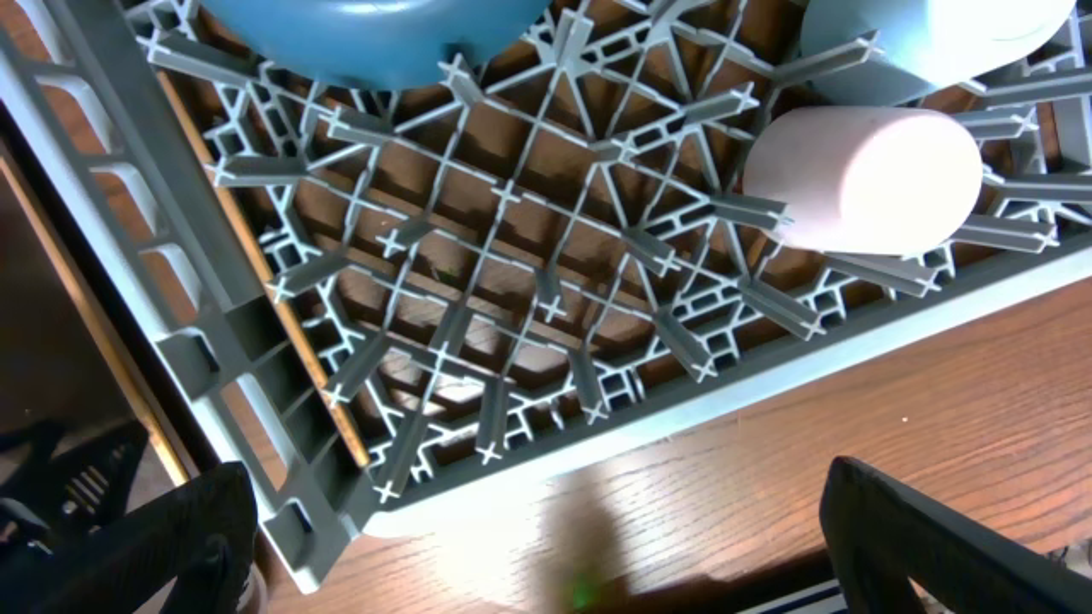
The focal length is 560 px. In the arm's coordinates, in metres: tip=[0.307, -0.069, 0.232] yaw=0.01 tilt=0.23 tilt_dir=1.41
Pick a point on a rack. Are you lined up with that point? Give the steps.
Rack: pixel (492, 417)
Spot straight below the gripper: (527, 283)
Error right in the picture ~ -0.020 m
Error up in the picture ~ -0.064 m
Picture right, in the arm's axes = (cos(yaw), sin(yaw)) = (cos(0.01), sin(0.01)) = (1.000, 0.010)
Picture up, in the arm's axes = (-sin(yaw), cos(yaw)) = (-0.010, 1.000)
Move = error right * picture right + error up * picture up = -0.020 * (1.000, 0.010) + (-0.064) * (-0.010, 1.000) = (-0.019, -0.064) m
Target = tip + move = (0.307, -0.069) + (-0.019, -0.064) = (0.288, -0.133) m
Distance to move = sqrt((-0.019)**2 + (-0.064)**2) = 0.067 m
Lined up (within 0.02 m)? 0.067 >= 0.02, so no
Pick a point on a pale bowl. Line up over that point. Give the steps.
Pale bowl: pixel (930, 34)
Spot straight below the gripper: (527, 283)
Error right in the picture ~ 0.155 m
Error up in the picture ~ 0.113 m
Picture right, in the arm's axes = (cos(yaw), sin(yaw)) = (cos(0.01), sin(0.01)) = (1.000, 0.010)
Picture up, in the arm's axes = (-sin(yaw), cos(yaw)) = (-0.010, 1.000)
Move = error right * picture right + error up * picture up = 0.155 * (1.000, 0.010) + 0.113 * (-0.010, 1.000) = (0.154, 0.115) m
Target = tip + move = (0.307, -0.069) + (0.154, 0.115) = (0.461, 0.046) m
Distance to move = sqrt(0.154**2 + 0.115**2) = 0.192 m
Lined up to begin with (within 0.02 m)? 0.192 >= 0.02, so no
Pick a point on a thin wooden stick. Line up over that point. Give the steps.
Thin wooden stick: pixel (256, 256)
Spot straight below the gripper: (527, 283)
Error right in the picture ~ -0.150 m
Error up in the picture ~ 0.017 m
Picture right, in the arm's axes = (cos(yaw), sin(yaw)) = (cos(0.01), sin(0.01)) = (1.000, 0.010)
Picture up, in the arm's axes = (-sin(yaw), cos(yaw)) = (-0.010, 1.000)
Move = error right * picture right + error up * picture up = -0.150 * (1.000, 0.010) + 0.017 * (-0.010, 1.000) = (-0.150, 0.016) m
Target = tip + move = (0.307, -0.069) + (-0.150, 0.016) = (0.157, -0.053) m
Distance to move = sqrt((-0.150)**2 + 0.016**2) = 0.151 m
Lined up to begin with (within 0.02 m)? 0.151 >= 0.02, so no
